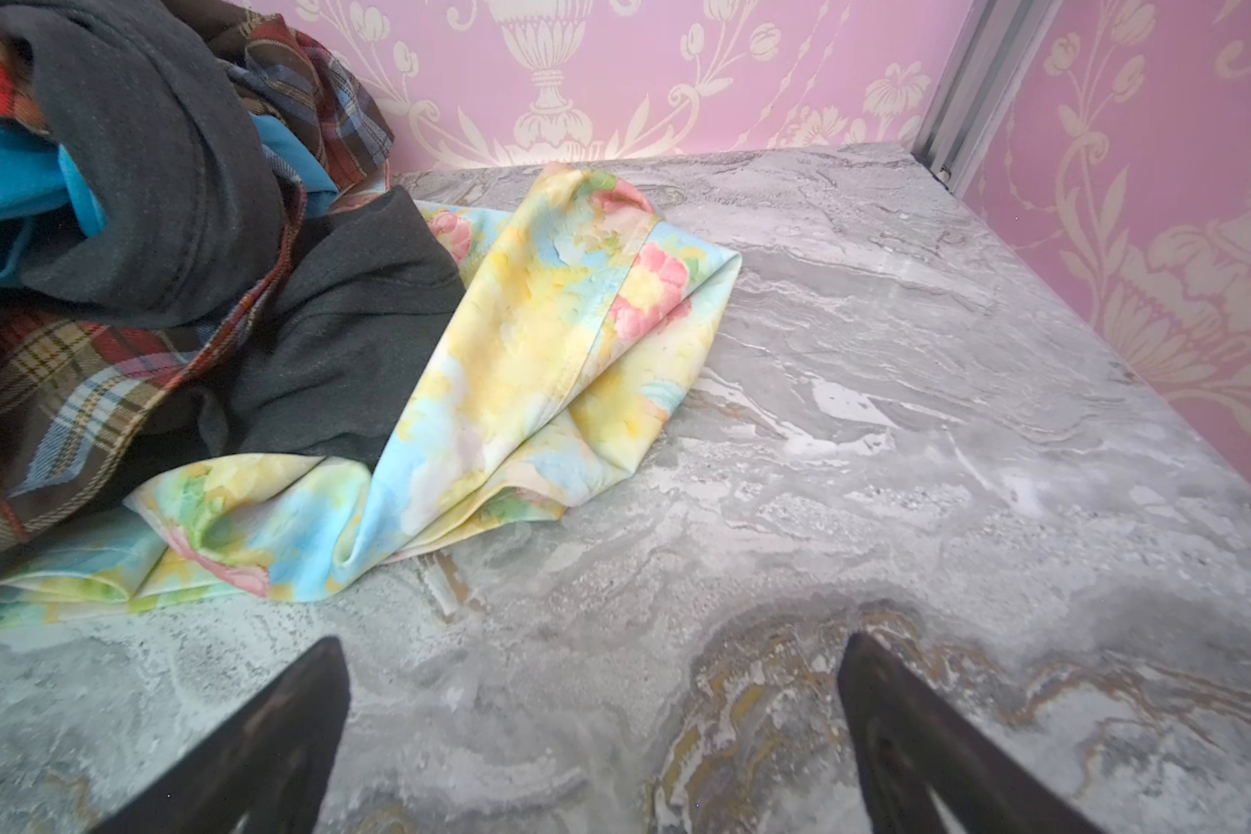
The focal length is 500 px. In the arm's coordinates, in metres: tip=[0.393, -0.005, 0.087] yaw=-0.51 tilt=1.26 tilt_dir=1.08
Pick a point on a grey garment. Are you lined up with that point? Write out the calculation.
Grey garment: pixel (168, 176)
Going straight down, the gripper lands at: (594, 754)
Gap right in the image ≈ -0.130 m
Gap up in the image ≈ 0.123 m
Image right, in the arm's axes = (cos(yaw), sin(yaw)) = (cos(-0.51), sin(-0.51)) = (0.873, -0.488)
Image up, in the arm's axes = (-sin(yaw), cos(yaw)) = (0.488, 0.873)
Move = gap right · image right + gap up · image up = -0.130 · (0.873, -0.488) + 0.123 · (0.488, 0.873) = (-0.053, 0.171) m
New position = tip + move = (0.393, -0.005) + (-0.053, 0.171) = (0.340, 0.166) m
Length of the move = √((-0.053)² + 0.171²) = 0.179 m
Lined up (within 0.02 m)? 0.179 ≥ 0.02, so no
